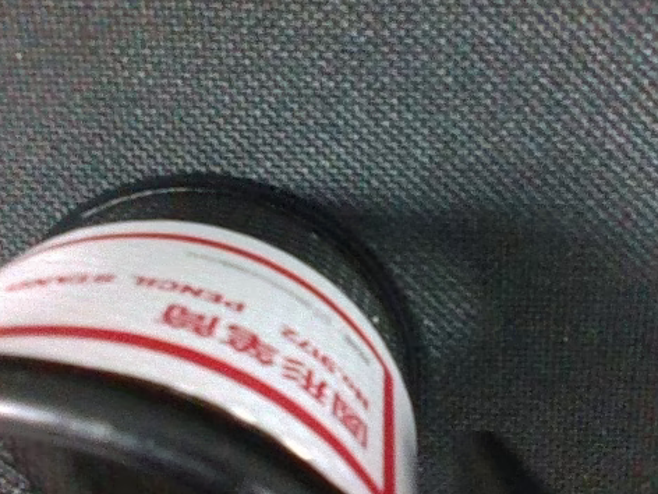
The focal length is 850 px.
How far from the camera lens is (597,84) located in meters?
0.146

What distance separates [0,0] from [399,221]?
7.8 centimetres

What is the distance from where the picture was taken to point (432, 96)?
0.148 meters

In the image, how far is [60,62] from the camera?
0.495 ft

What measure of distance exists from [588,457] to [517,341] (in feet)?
0.093

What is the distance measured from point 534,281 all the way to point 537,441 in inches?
1.30

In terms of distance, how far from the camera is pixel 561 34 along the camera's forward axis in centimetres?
14.5

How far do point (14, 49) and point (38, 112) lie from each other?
1.1cm

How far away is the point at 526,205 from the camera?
0.152 metres

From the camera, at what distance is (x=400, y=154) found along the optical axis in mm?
151

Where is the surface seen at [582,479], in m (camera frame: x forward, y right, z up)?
(0.166, 0.050, -0.046)

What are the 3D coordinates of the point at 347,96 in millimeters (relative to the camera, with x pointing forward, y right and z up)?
(149, 3, 26)

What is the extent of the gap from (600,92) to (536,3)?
0.019m

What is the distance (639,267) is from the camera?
15.4 cm

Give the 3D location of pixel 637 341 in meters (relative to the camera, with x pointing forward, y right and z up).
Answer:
(0.158, 0.058, -0.018)

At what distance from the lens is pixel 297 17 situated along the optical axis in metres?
0.146

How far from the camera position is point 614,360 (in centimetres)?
15.9

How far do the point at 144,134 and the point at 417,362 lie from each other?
6.5 cm
